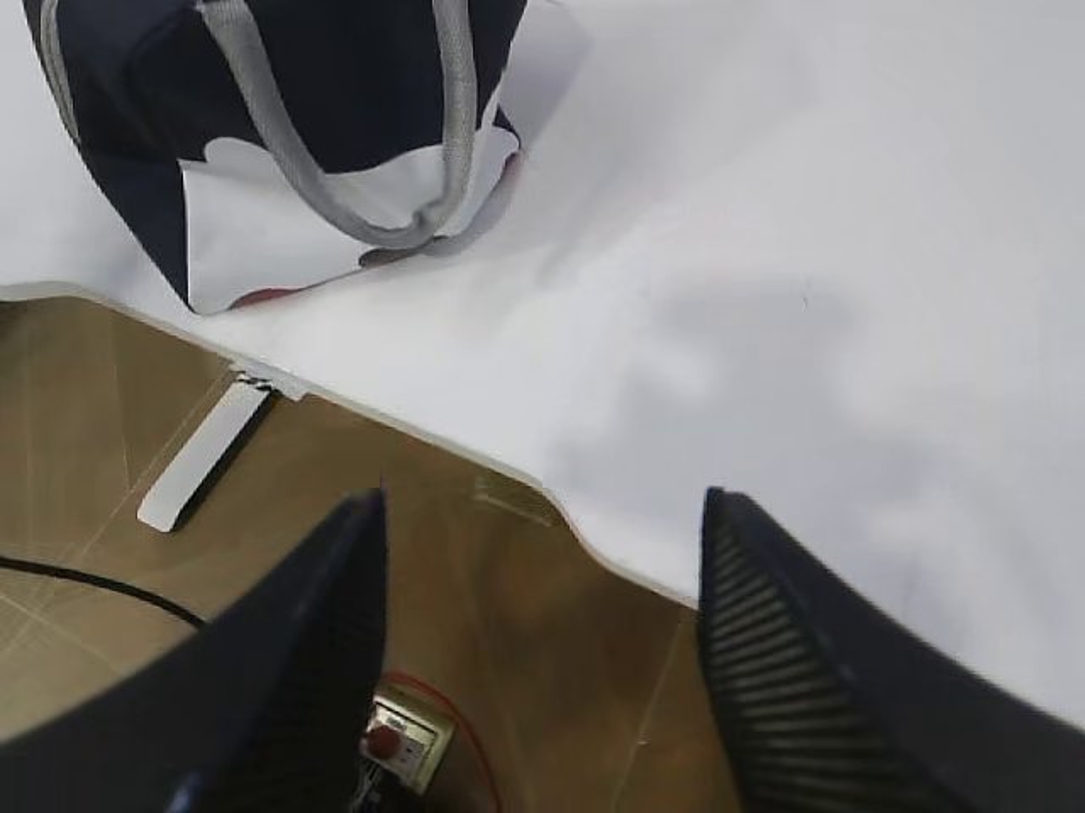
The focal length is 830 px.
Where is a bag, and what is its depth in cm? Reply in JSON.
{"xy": [268, 143], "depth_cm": 38.6}
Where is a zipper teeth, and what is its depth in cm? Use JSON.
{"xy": [51, 33], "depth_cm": 37.9}
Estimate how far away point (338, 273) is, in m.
0.497
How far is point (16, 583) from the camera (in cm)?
123.3
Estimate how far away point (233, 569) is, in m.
1.264
